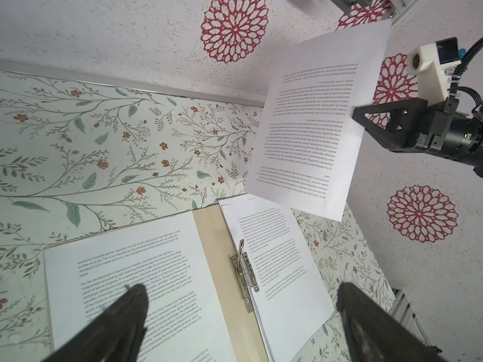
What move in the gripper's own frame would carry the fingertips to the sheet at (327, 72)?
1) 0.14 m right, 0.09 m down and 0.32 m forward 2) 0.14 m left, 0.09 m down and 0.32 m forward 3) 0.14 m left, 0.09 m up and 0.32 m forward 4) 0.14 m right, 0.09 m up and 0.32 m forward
4)
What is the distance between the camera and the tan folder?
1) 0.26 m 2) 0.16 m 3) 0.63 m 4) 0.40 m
4)
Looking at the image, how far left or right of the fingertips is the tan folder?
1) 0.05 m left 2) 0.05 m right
1)
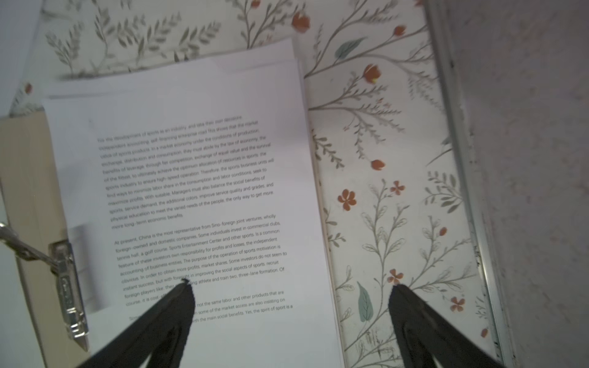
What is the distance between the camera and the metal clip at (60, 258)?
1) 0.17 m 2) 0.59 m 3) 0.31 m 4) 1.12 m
1)
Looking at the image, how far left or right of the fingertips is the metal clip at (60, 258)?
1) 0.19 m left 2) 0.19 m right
1)
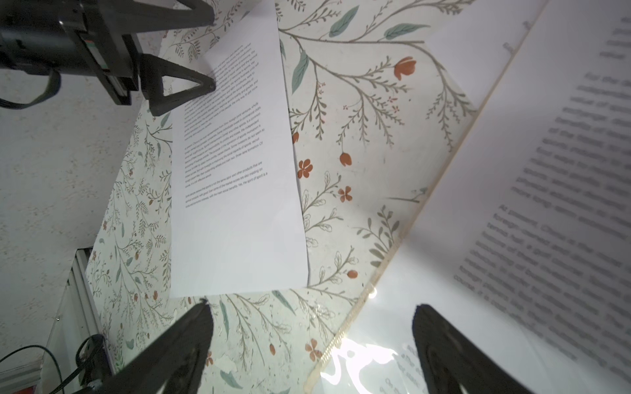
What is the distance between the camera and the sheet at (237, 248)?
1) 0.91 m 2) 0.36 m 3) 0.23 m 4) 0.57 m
3)
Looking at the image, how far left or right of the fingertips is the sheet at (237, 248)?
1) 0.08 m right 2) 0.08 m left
2)
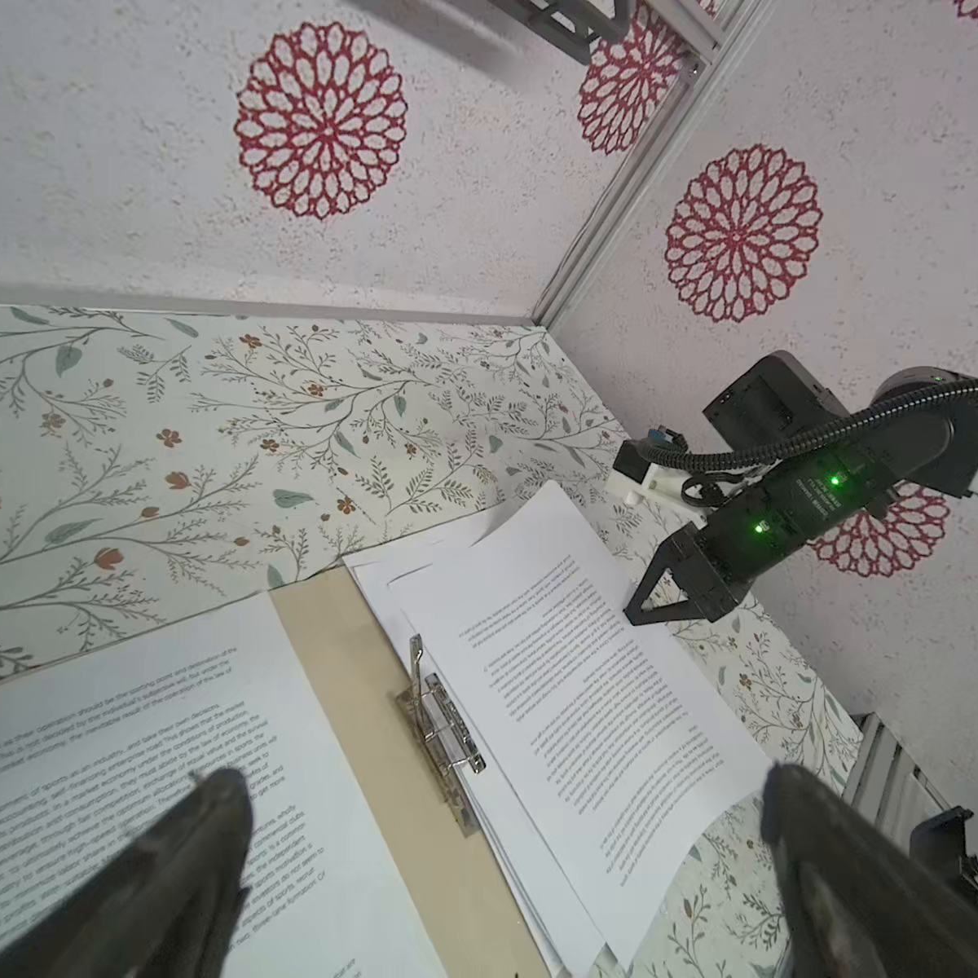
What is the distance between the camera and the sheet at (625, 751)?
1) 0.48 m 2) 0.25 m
1)
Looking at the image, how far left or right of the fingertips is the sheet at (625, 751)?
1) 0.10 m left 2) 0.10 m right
2)
